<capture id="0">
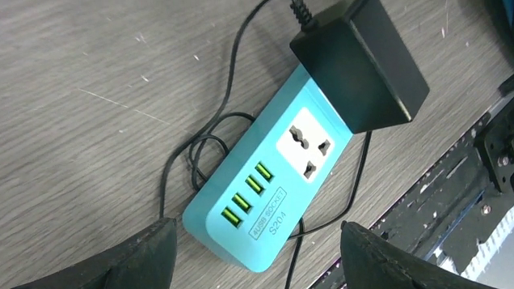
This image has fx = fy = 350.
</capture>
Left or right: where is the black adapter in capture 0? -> right
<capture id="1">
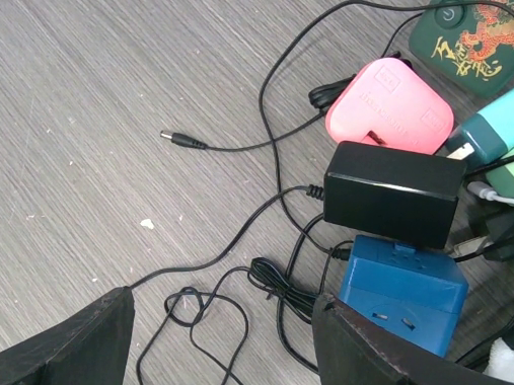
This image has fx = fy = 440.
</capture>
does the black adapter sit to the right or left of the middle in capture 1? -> right
